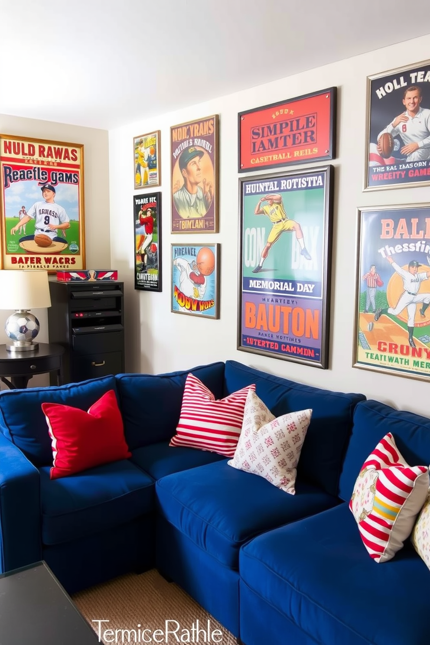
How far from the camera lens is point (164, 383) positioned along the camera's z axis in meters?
3.05

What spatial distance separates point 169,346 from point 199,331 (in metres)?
0.39

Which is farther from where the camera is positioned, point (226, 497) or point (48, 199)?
point (48, 199)

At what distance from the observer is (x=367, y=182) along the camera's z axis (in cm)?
265

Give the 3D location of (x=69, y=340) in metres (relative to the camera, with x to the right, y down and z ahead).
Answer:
(-1.07, 0.14, 3.95)

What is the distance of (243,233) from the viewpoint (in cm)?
335

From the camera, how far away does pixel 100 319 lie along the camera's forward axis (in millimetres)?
4145

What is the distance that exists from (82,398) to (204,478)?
0.79m

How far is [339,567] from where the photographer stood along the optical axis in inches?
70.2

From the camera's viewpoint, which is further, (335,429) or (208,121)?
(208,121)

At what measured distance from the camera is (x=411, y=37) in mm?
2422

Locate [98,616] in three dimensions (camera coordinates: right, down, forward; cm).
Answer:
(-49, 123, 225)

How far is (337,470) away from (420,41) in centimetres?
196

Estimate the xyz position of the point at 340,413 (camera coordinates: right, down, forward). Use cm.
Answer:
(58, 42, 249)

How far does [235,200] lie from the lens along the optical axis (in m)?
3.42

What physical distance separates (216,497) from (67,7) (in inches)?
83.5

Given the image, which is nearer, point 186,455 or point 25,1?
point 25,1

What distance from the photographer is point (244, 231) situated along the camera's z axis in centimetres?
334

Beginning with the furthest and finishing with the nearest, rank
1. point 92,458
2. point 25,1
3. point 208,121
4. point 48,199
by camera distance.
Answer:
point 48,199 > point 208,121 > point 92,458 > point 25,1

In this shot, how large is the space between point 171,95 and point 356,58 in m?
1.25

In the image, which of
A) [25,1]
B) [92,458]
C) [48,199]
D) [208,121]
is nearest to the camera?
[25,1]

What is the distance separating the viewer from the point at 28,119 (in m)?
4.07

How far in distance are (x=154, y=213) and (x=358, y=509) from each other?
108 inches
